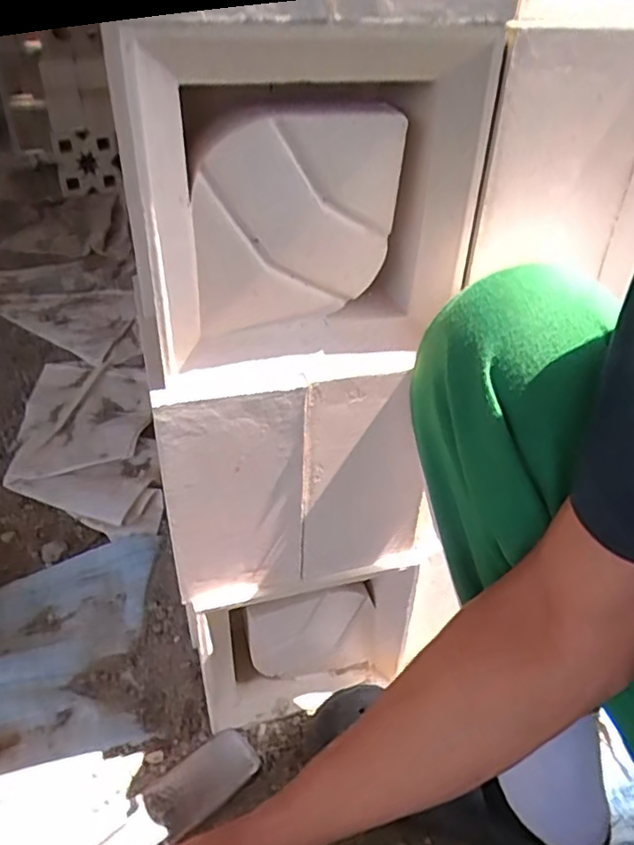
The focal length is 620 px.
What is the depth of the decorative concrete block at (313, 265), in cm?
39.1
